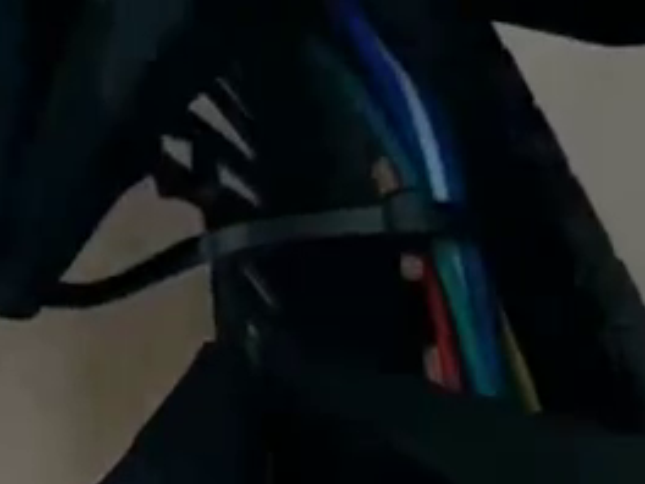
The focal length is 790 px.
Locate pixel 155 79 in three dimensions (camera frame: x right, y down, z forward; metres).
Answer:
(-0.030, -0.029, 0.137)

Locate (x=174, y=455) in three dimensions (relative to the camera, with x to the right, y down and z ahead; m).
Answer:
(-0.013, 0.019, 0.069)

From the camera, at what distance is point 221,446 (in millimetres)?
71

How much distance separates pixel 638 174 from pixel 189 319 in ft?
0.42

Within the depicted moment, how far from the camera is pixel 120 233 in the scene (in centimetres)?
19.3

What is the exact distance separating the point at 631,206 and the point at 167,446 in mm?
179

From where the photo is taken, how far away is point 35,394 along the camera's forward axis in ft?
0.54

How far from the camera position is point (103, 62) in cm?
13.4

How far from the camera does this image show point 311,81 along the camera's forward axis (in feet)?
0.47

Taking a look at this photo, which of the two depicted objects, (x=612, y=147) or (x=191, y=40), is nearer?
(x=191, y=40)

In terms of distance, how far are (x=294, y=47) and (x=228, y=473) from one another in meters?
0.10

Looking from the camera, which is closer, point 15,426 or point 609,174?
point 15,426

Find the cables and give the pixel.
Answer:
(431,162)

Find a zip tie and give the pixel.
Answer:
(296, 231)

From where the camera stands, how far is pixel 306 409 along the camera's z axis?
3.23 inches

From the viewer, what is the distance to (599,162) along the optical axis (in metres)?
0.23

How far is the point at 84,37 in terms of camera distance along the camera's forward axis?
13.3 centimetres

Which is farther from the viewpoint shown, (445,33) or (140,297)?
(140,297)
